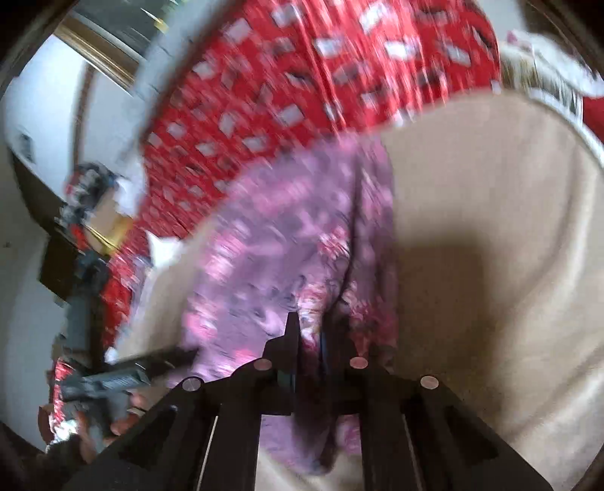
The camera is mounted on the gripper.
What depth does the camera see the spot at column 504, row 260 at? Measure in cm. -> around 8.8 centimeters
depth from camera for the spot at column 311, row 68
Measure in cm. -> around 24.4 centimeters
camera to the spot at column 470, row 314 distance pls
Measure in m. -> around 0.090 meters
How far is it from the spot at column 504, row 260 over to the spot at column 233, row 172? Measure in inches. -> around 18.3 inches
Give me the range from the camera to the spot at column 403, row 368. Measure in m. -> around 0.098 meters
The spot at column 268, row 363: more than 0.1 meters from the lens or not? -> no
